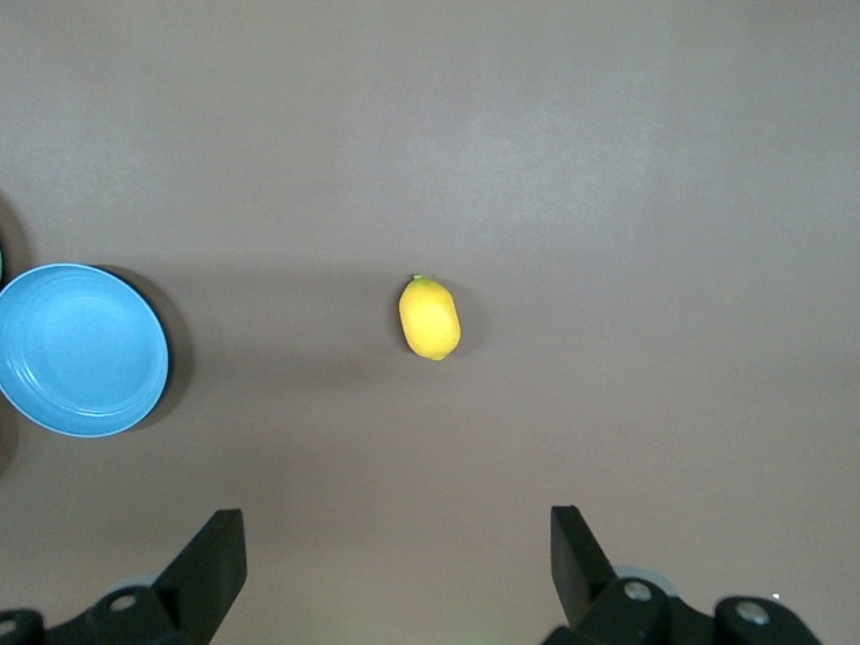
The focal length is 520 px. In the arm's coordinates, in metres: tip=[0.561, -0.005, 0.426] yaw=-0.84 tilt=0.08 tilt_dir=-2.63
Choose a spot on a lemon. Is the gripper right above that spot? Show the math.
Lemon: pixel (427, 312)
Spot straight below the gripper: (424, 313)
Error right in the picture ≈ 0.003 m
Error up in the picture ≈ 0.001 m
Picture right, in the arm's axes = (cos(yaw), sin(yaw)) = (cos(-0.84), sin(-0.84)) = (0.667, -0.745)
Picture up, in the arm's axes = (-sin(yaw), cos(yaw)) = (0.745, 0.667)
Move = error right * picture right + error up * picture up = 0.003 * (0.667, -0.745) + 0.001 * (0.745, 0.667) = (0.003, -0.002) m
Goal = tip + move = (0.561, -0.005) + (0.003, -0.002) = (0.564, -0.007) m
Length of the move = sqrt(0.003^2 + (-0.002)^2) = 0.004 m
Lined up (within 0.02 m)? 0.004 < 0.02, so yes
